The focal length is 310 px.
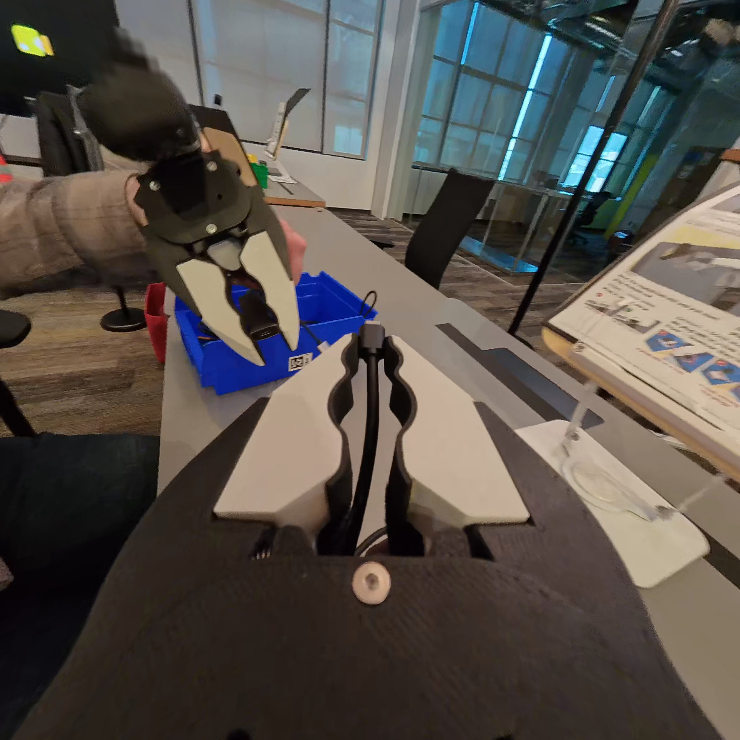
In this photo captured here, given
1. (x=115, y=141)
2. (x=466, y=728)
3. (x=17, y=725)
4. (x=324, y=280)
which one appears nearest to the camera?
(x=466, y=728)

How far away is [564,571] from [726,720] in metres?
0.421

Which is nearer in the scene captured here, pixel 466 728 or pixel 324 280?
pixel 466 728

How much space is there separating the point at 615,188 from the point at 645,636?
691.9 cm

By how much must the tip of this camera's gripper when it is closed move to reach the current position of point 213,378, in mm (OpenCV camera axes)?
(-224, 27, 291)

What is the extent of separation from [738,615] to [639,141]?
20.698 feet

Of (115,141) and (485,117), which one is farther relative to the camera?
(485,117)

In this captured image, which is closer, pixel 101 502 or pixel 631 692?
pixel 631 692

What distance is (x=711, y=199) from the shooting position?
0.407 meters

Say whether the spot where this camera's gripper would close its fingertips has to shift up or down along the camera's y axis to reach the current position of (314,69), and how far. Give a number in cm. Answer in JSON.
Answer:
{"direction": "up", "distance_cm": 389.1}

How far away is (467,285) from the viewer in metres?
3.161

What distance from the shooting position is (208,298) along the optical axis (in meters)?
0.232

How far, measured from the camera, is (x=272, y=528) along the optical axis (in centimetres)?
6.2

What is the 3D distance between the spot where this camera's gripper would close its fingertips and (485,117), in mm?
6500

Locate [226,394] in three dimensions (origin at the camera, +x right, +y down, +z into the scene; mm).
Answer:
(-221, 38, 476)

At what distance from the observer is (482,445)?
79mm

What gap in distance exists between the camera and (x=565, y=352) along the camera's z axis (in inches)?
15.96

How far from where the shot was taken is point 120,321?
1.714m

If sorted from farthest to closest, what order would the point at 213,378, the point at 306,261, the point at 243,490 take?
the point at 306,261 → the point at 213,378 → the point at 243,490

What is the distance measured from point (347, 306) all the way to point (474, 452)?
56.0 cm

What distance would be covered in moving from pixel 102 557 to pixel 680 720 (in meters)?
0.469

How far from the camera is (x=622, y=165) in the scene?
15.476 feet

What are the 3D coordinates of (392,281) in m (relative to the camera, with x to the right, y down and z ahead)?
(0.072, -0.287, 1.003)

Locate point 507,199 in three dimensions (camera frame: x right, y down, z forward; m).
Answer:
(2.092, -2.597, 4.727)

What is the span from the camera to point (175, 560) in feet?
0.182

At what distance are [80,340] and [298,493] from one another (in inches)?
84.07

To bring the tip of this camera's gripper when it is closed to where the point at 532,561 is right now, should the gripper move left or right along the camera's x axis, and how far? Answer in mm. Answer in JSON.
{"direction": "right", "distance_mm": 29}
